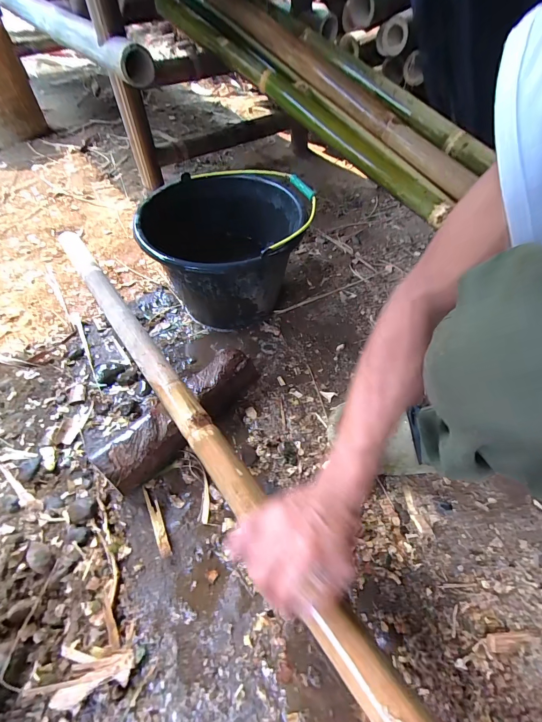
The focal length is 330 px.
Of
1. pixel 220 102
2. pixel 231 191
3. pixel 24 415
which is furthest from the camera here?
pixel 220 102

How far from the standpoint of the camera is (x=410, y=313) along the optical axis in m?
0.329

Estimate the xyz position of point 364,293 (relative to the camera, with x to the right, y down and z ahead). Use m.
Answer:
(0.208, -0.149, 0.728)

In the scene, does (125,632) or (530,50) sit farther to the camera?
(125,632)

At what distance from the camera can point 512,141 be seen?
0.209 metres

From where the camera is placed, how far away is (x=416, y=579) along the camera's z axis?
16.03 inches

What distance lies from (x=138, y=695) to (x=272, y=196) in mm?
736

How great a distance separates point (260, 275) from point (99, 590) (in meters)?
0.479

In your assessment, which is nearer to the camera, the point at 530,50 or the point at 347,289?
the point at 530,50

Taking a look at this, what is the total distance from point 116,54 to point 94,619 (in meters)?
0.934

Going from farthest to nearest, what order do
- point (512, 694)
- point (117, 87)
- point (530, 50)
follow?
point (117, 87)
point (512, 694)
point (530, 50)

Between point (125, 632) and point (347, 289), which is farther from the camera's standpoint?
point (347, 289)

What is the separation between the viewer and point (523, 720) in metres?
0.335

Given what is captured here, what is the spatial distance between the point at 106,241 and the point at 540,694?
1.035m

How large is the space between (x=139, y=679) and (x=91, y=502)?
0.202 meters

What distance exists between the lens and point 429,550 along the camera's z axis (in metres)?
0.426

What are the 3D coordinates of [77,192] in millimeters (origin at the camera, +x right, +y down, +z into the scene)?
(-532, -464, 903)

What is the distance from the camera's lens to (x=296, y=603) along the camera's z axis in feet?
0.984

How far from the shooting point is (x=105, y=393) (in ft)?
1.812

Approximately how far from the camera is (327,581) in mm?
301

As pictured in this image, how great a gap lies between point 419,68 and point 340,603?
48.10 inches

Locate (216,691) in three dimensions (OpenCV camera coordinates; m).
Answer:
(-0.059, 0.356, 0.353)

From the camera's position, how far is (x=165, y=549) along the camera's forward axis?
16.45 inches
